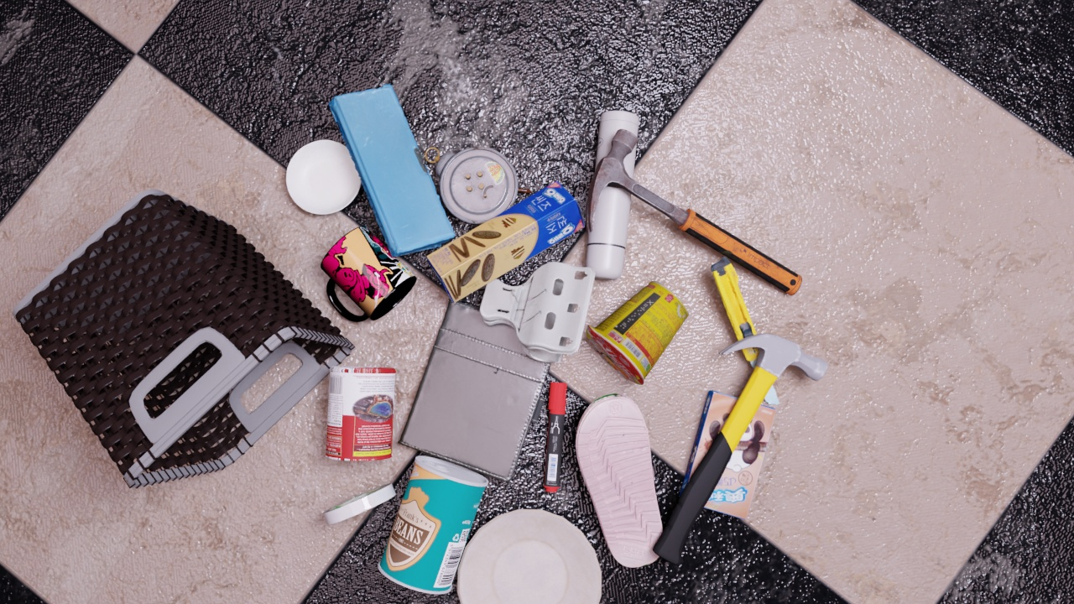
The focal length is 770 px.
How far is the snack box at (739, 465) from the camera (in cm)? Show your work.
Edges: (736, 398), (706, 508)
Actual size across the line of sight: about 15.0 cm
Size in the image = sqrt((736 - 706)^2 + (508 - 398)^2) = 114 px
Distance = focal length * actual size / size in the image = 770 * 15.0 / 114 = 101.3 cm
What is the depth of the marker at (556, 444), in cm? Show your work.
Edges: (558, 382), (552, 493)
Actual size across the line of sight: about 15.0 cm
Size in the image = sqrt((558 - 552)^2 + (493 - 382)^2) = 111 px
Distance = focal length * actual size / size in the image = 770 * 15.0 / 111 = 104.1 cm
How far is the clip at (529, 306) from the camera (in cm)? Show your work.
Edges: (479, 311), (587, 311)
Actual size across the line of sight: about 14.3 cm
Size in the image = 587 - 479 = 108 px
Distance = focal length * actual size / size in the image = 770 * 14.3 / 108 = 102.0 cm
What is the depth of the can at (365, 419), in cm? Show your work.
Edges: (360, 367), (360, 460)
Actual size across the line of sight: about 12.2 cm
Size in the image = 460 - 367 = 93 px
Distance = focal length * actual size / size in the image = 770 * 12.2 / 93 = 101.0 cm
